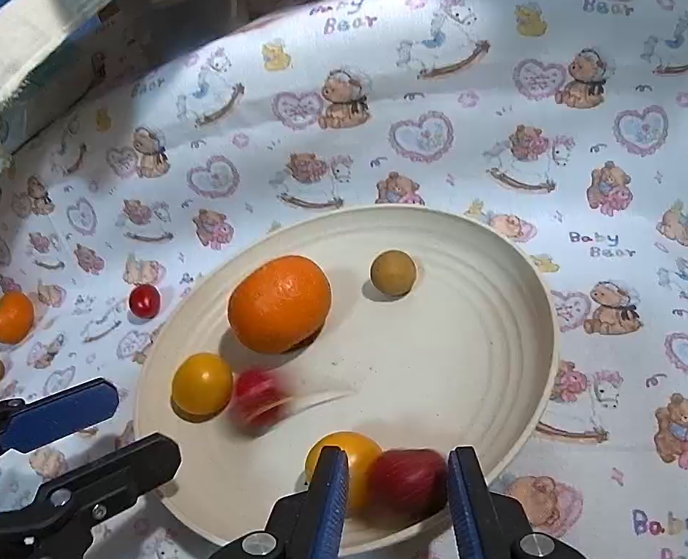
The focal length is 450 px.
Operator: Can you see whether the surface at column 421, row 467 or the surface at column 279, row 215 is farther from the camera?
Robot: the surface at column 279, row 215
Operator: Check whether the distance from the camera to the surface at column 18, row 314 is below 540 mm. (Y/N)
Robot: Y
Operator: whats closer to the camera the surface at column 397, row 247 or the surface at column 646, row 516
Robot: the surface at column 646, row 516
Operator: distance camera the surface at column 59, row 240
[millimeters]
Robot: 331 mm
